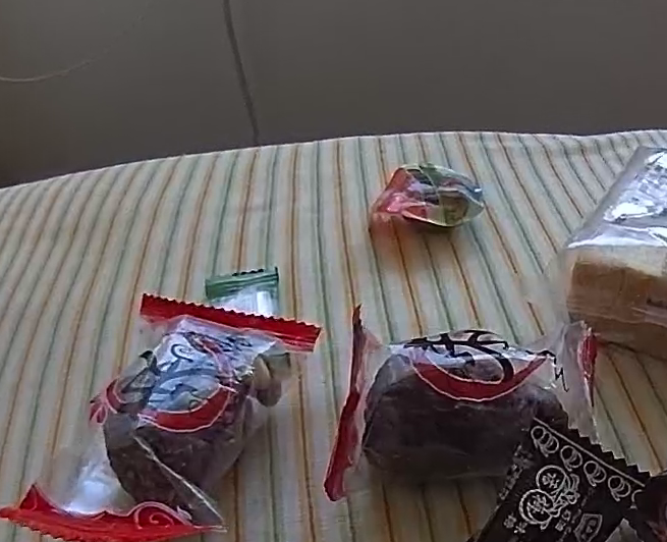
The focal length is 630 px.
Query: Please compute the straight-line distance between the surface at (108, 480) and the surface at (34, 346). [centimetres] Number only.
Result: 7.6
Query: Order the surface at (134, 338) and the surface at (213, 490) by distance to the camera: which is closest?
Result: surface at (213, 490)
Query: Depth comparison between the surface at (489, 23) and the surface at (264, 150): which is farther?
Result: surface at (489, 23)
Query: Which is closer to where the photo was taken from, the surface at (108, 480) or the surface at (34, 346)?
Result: surface at (108, 480)
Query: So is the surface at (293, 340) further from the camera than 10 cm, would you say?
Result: Yes.
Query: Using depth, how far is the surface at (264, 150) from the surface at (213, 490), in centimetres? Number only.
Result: 18.6
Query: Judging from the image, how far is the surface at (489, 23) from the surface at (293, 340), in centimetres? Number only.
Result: 52.3
